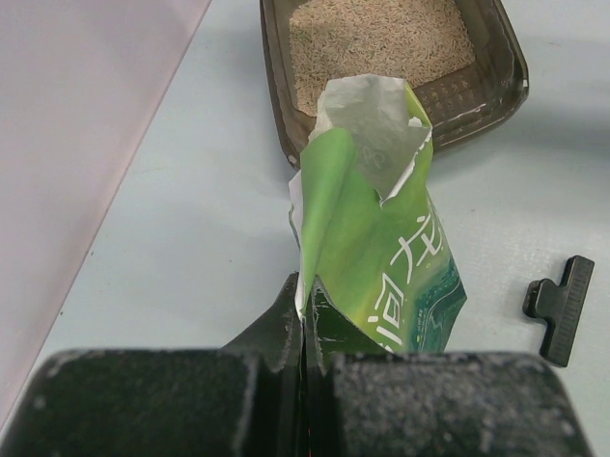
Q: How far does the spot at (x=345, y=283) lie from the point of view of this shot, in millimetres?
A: ~161 millimetres
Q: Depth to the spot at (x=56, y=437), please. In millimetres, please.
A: ~30 millimetres
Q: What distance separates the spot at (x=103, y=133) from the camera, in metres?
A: ~0.545 metres
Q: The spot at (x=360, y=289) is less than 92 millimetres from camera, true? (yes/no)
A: No
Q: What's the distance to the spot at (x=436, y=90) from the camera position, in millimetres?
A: ~375 millimetres
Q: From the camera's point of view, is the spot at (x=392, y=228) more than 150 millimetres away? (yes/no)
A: Yes
